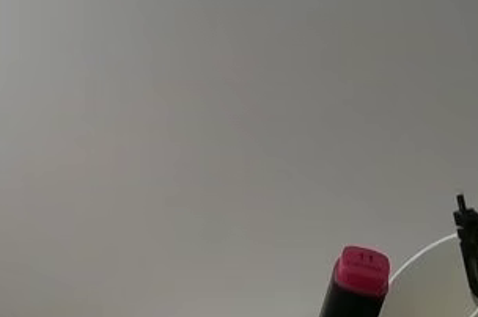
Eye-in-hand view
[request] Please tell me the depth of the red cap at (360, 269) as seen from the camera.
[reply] It's about 153 mm away.
